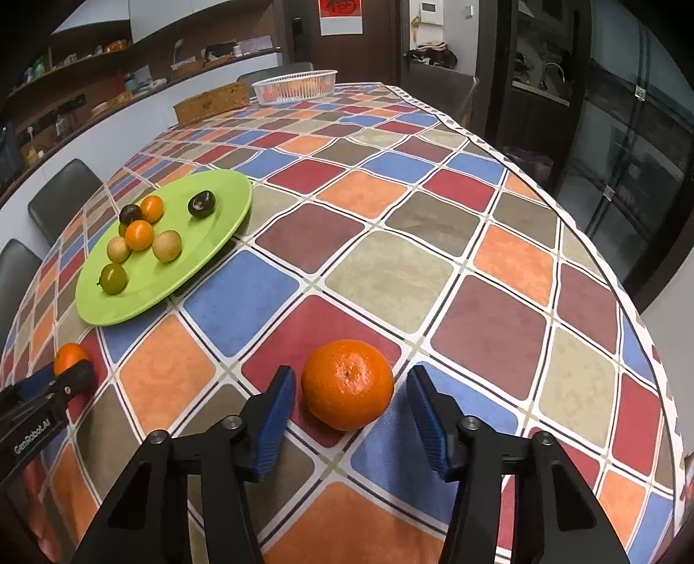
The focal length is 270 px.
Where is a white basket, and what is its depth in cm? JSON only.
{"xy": [297, 86], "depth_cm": 53.8}
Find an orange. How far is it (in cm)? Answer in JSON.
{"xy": [348, 376], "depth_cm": 10.2}
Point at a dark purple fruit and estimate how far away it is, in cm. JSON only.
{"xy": [203, 202], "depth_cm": 21.3}
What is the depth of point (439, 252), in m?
0.188
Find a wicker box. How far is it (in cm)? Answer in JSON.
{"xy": [232, 96], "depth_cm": 62.1}
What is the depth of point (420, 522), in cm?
8.7
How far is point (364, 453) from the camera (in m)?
0.111
